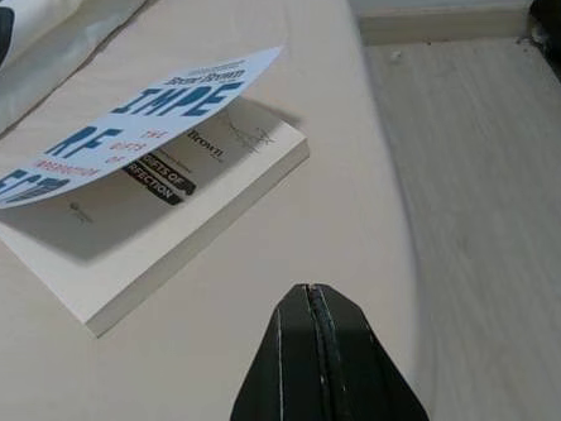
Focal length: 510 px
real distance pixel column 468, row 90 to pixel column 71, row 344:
92.9 cm.
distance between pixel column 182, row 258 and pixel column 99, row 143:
9.9 cm.
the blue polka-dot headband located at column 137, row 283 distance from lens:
Not found.
